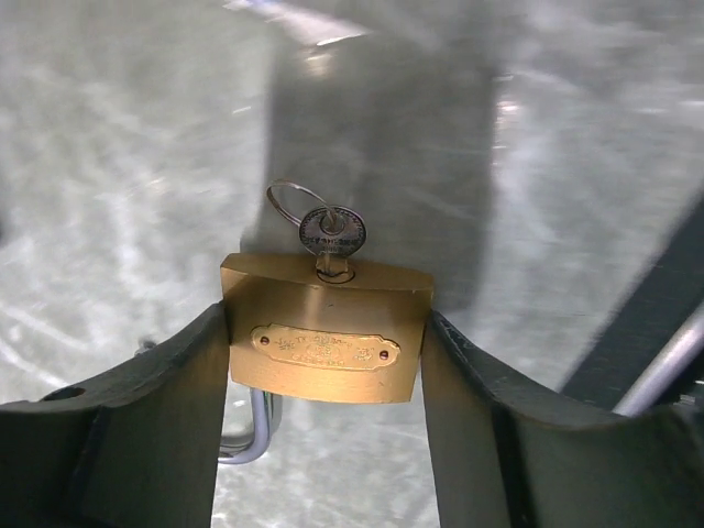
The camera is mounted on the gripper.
### How far is the spot at pixel column 62, row 361 from where the picture was taken, in cm? Roughly is fine.
19

### What's the camera's distance to the spot at pixel column 33, row 397, in cm? Roughly is fine.
20

### Where along the depth axis is the spot at pixel column 447, row 512, counting from the camera, in cm? Roughly is fine.
11

### For the log: distance between the spot at pixel column 689, row 187 and the spot at pixel column 447, row 512, in cm? Roughly is fine.
11

### Straight-line distance, the spot at pixel column 626, row 334 to the spot at pixel column 33, row 397, in cm? Roughly is fine.
25

### How far is the spot at pixel column 689, row 187 from me, looking through this camera, in cm? Roughly is fine.
12

### Estimate the true distance between the spot at pixel column 62, row 361 and the spot at pixel column 626, row 321. Report lengths in cm. Roughly is fine.
22

### What is the depth value of the spot at pixel column 626, row 321, in cm? Roughly is fine.
14

